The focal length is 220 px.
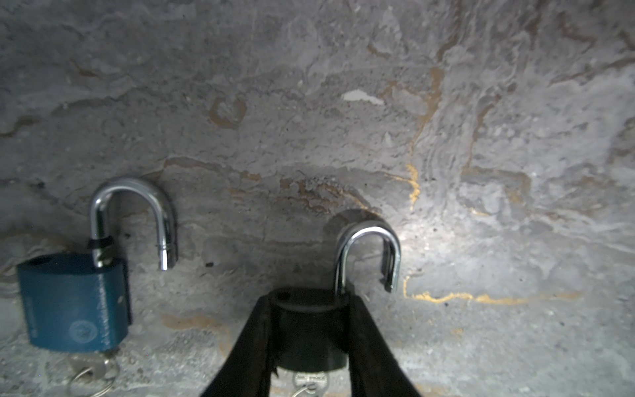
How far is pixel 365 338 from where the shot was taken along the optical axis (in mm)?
66

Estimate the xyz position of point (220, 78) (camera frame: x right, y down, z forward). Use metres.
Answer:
(-0.034, -0.038, 0.083)

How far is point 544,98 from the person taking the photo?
77mm

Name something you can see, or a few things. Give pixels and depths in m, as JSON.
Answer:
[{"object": "black lock", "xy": [309, 330], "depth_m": 0.078}, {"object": "silver key", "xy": [311, 379], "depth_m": 0.105}, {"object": "blue lock", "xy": [73, 302], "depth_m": 0.090}]

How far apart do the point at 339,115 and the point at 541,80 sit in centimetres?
7.0

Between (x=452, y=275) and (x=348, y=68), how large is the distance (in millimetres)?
87

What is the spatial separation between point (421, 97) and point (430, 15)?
25mm

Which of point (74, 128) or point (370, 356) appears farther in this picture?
point (74, 128)

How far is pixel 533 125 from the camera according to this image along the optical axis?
0.259ft

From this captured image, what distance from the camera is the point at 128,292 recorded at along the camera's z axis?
0.339 feet

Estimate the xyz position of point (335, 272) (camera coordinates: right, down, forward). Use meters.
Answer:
(0.010, 0.033, 0.090)

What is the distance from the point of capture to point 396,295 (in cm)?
9.4

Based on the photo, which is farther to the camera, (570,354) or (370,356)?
(570,354)

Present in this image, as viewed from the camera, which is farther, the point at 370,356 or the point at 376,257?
the point at 376,257

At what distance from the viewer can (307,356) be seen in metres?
0.078

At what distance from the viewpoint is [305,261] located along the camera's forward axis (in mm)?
94

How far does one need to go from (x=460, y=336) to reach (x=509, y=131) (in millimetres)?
81

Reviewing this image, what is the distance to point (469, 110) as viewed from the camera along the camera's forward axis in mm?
80
